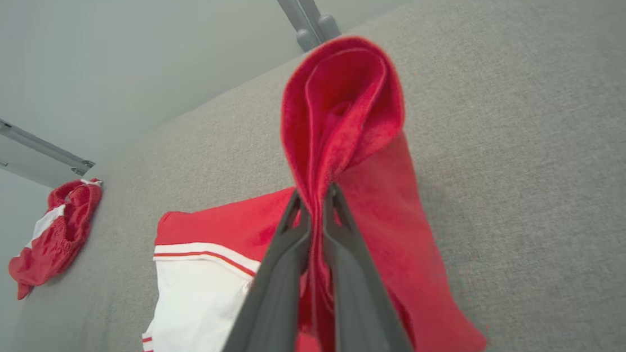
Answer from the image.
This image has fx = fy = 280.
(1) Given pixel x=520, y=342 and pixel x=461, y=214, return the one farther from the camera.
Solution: pixel x=461, y=214
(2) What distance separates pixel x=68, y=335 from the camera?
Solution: ~36.8 cm
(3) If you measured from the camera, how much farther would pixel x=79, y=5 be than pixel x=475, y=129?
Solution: ~32.8 cm
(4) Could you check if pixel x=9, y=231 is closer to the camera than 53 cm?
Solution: no
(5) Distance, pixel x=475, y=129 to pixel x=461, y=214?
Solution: ~7.5 cm
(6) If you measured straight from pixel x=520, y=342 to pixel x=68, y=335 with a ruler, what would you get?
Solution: ~52.5 cm
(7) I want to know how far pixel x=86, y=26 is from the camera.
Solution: ~59.9 cm
